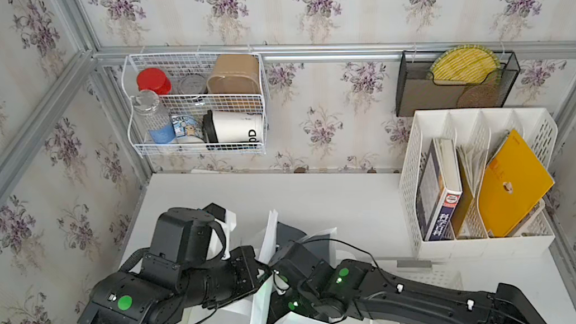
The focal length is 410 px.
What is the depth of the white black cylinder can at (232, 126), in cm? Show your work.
Edge pixels: (201, 126), (262, 126)
Actual size: about 13.7 cm
Apparent size = 262 - 201 = 61 px
Distance from the camera = focal length * actual size / apparent size = 410 * 13.7 / 61 = 92.1 cm
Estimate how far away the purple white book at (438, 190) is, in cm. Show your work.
Edge pixels: (438, 138), (438, 242)
Actual size: about 24.2 cm
Apparent size = 242 - 138 = 104 px
Distance from the camera = focal length * actual size / apparent size = 410 * 24.2 / 104 = 95.4 cm
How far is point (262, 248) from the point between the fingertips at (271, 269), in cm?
3.7
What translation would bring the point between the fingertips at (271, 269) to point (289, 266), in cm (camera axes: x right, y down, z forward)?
3.3, -0.9, -3.4
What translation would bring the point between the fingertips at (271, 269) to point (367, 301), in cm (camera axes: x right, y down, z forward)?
14.9, 3.0, -10.1
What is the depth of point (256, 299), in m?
0.615
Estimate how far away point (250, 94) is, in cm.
93.4
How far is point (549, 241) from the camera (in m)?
0.989
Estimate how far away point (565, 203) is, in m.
1.154
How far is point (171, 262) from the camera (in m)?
0.467
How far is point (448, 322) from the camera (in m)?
0.506
